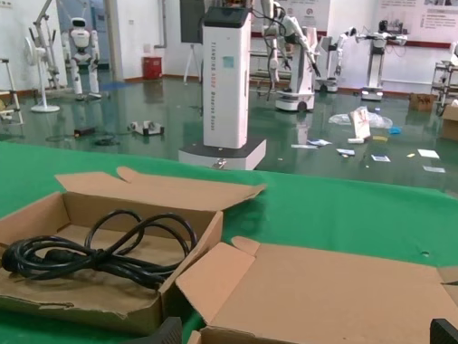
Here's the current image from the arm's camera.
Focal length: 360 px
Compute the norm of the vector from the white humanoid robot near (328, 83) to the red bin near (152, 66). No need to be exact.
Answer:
3342 mm
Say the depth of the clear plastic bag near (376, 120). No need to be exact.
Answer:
5039 mm
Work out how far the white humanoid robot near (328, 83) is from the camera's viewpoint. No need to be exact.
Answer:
6752 mm
